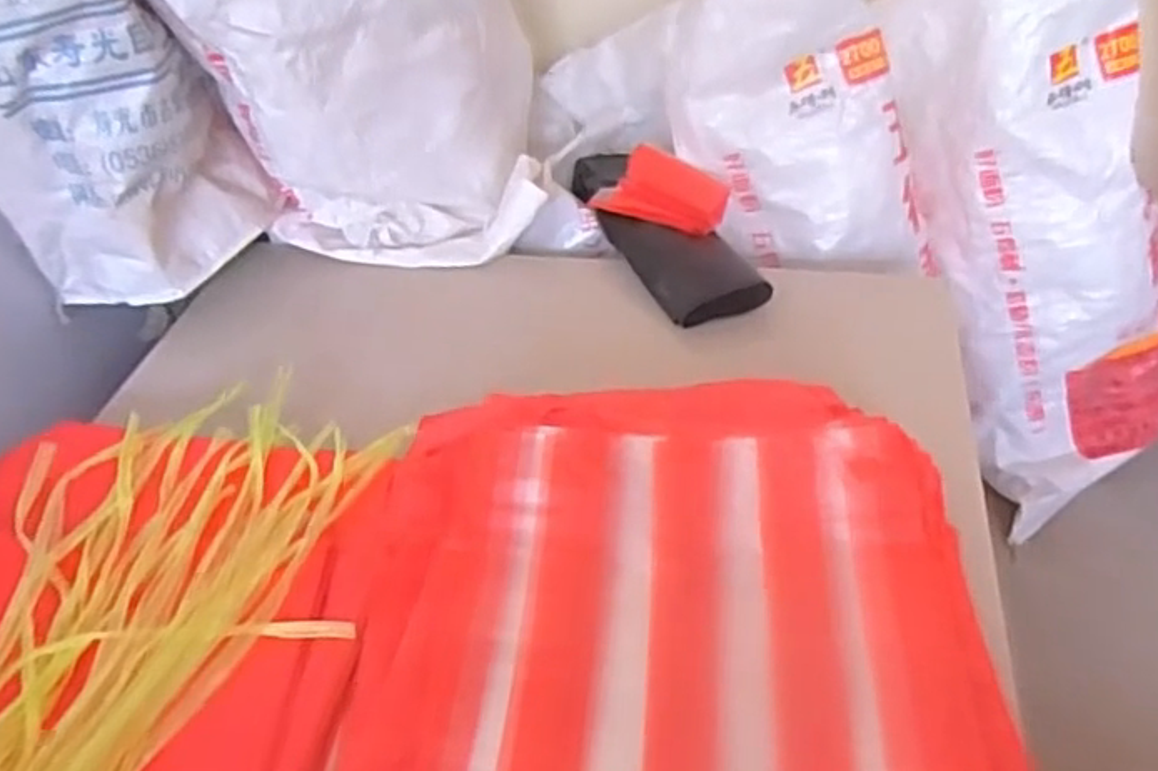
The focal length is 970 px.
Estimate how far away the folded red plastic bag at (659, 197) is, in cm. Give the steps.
Opposite edges: (596, 192), (721, 224)
Physical size ≈ 14.1 cm
Size in pixels = √((721 - 596)² + (224 - 192)²) = 129 px
Distance = focal length × physical size / size in pixels = 970 × 14.1 / 129 = 106.0 cm
